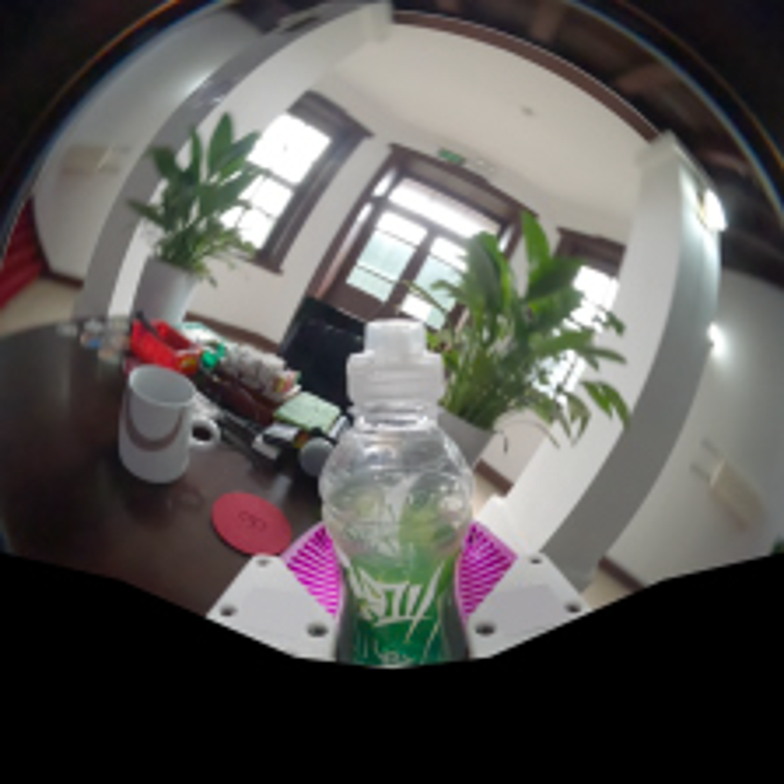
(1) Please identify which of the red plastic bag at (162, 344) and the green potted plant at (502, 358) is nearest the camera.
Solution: Looks like the red plastic bag.
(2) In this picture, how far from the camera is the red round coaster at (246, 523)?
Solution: 263 mm from the camera.
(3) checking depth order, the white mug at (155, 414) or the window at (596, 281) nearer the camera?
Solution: That would be the white mug.
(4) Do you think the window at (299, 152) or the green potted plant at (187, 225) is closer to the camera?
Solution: Pretty sure it's the green potted plant.
